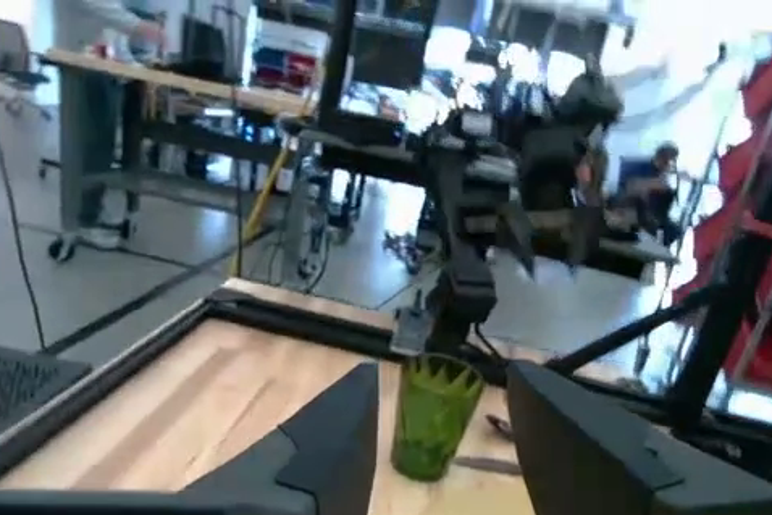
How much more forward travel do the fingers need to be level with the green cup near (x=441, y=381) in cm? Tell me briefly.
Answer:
Approximately 38.5 cm.
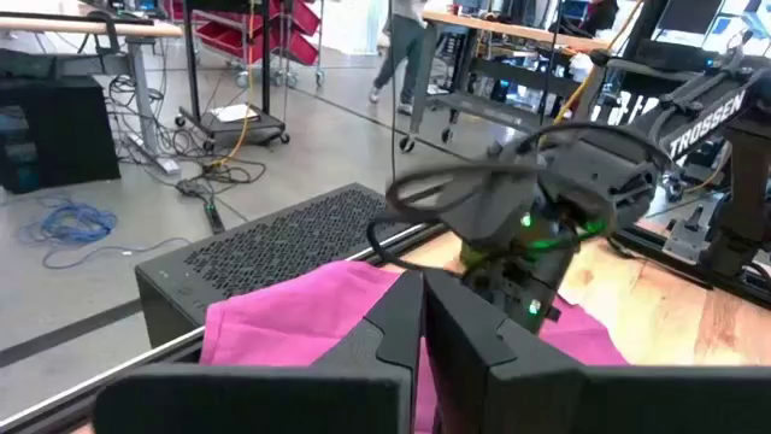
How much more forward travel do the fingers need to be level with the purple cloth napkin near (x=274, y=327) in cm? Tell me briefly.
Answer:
Approximately 25.1 cm.
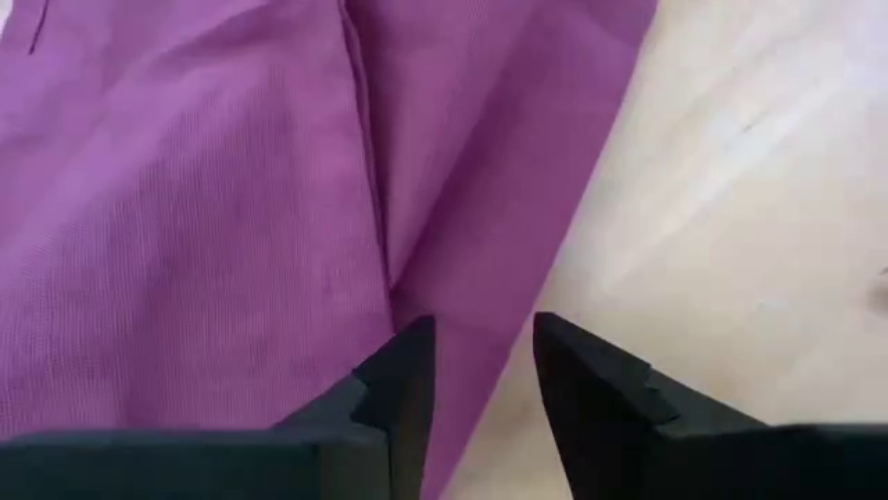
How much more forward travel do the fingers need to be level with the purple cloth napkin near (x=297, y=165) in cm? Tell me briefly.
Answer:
Approximately 4.0 cm.
